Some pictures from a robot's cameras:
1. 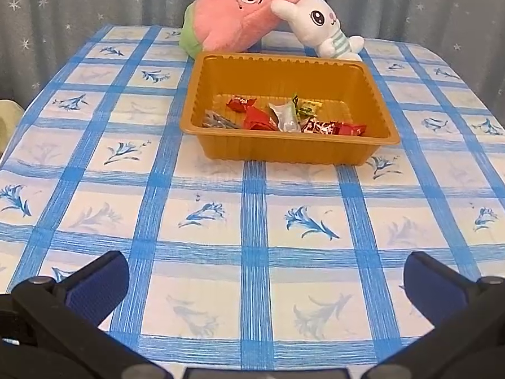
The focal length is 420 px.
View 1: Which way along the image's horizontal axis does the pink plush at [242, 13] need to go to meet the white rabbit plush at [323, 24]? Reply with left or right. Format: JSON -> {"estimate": "right"}
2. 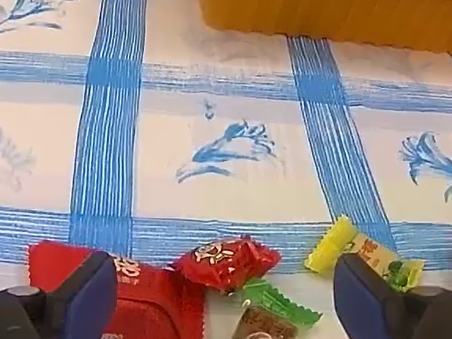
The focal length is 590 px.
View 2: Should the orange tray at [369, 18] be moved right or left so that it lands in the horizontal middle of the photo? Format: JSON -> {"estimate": "left"}
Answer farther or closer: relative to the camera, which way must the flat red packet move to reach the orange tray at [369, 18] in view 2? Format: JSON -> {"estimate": "farther"}
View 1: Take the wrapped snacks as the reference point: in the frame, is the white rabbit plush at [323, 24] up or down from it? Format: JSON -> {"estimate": "up"}
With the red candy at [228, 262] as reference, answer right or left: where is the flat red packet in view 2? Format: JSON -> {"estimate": "left"}
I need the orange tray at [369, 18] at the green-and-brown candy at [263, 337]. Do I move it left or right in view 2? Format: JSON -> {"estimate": "left"}
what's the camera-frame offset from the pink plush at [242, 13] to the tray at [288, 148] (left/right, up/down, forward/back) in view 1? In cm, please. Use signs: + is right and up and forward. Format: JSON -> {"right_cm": 7, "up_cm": -24, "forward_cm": -21}
